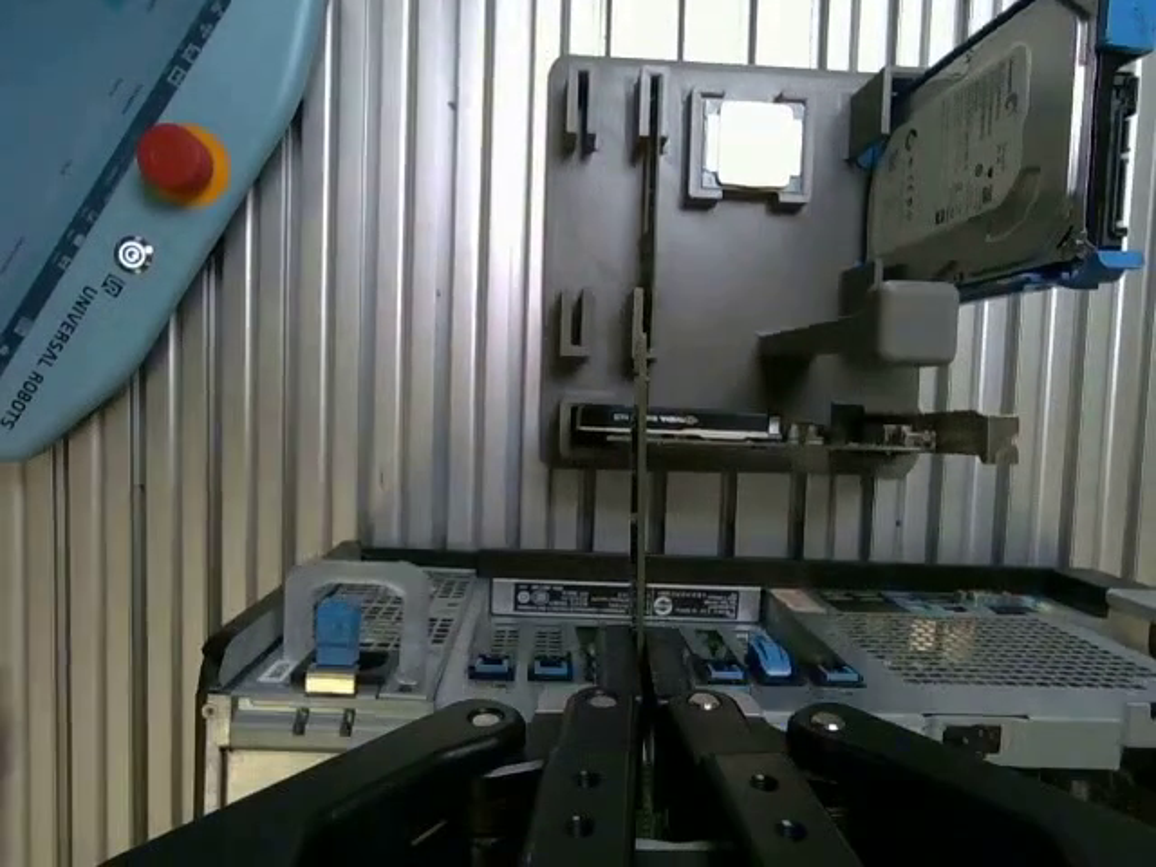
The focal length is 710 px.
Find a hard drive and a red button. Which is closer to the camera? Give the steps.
Hard drive: at (1001, 170), depth ≈ 27.2 cm
Red button: at (174, 161), depth ≈ 31.4 cm
Comparison: 27.2 < 31.4
Answer: hard drive
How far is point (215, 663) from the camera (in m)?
0.22
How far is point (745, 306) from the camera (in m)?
0.38
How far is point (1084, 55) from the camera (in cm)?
23.6
